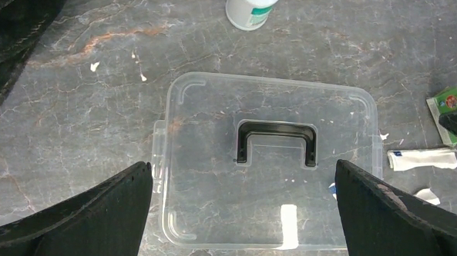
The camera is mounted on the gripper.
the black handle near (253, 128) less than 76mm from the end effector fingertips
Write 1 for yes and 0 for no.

0

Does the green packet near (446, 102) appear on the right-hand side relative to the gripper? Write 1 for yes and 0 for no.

1

